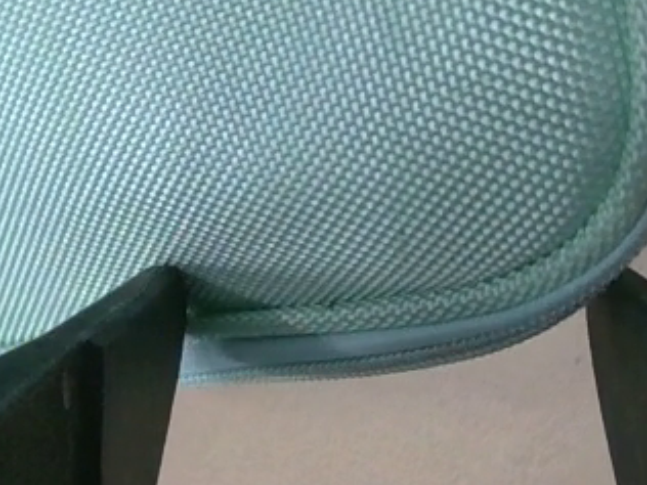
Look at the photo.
camera to the spot at (424,234) distance pls
Give it in mm. Reply in plain English.

126 mm from the camera.

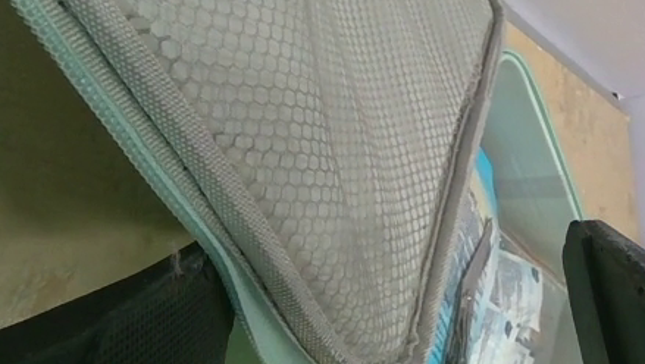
camera to the spot at (0,24) distance pls
Give it in mm. Reply in plain English.

212 mm from the camera.

